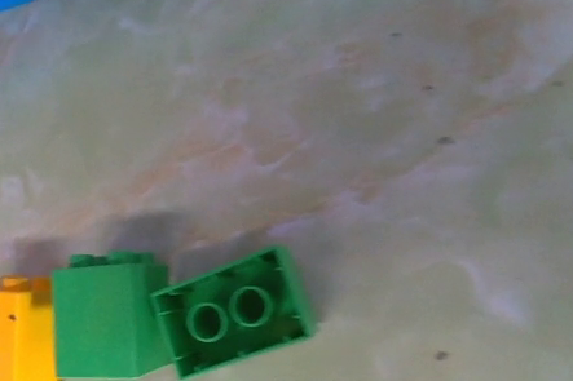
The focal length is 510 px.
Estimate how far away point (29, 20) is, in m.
0.23
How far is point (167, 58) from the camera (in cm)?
20.3
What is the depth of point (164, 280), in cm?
19.1
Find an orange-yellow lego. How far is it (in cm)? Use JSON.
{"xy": [0, 326], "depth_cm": 18.4}
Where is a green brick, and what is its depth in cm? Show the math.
Position in the image: (106, 331)
Edges: (109, 255), (112, 378)
Size in pixels = √((112 - 109)² + (378 - 255)²) = 123 px
True size ≈ 4.2 cm
Depth = focal length × true size / size in pixels = 510 × 4.2 / 123 = 17.4 cm
